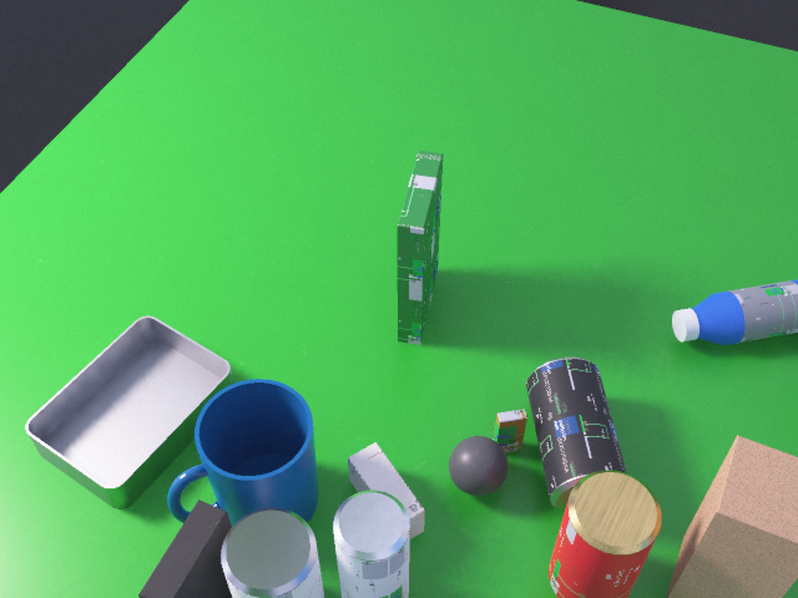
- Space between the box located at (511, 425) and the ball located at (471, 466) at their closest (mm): 6 mm
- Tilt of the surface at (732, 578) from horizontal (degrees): 90°
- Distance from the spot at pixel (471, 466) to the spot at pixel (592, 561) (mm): 141 mm
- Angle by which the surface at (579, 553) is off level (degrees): 90°
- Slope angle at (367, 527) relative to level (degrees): 0°
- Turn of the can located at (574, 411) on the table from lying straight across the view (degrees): 85°
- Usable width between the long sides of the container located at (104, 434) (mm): 108 mm
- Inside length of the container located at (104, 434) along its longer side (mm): 150 mm
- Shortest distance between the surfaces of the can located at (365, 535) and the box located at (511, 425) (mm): 140 mm
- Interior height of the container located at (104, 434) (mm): 35 mm
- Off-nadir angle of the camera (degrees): 39°
